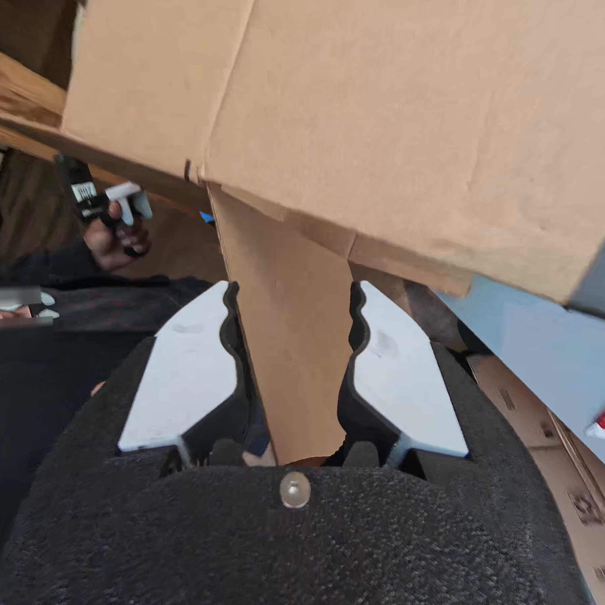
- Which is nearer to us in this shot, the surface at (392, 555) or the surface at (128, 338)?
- the surface at (392, 555)
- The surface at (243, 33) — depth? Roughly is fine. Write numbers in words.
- fourteen centimetres
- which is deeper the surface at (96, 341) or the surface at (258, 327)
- the surface at (96, 341)
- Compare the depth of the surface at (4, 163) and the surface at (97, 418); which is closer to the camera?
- the surface at (97, 418)
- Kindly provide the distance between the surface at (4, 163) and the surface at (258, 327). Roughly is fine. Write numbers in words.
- five hundred twenty-eight centimetres
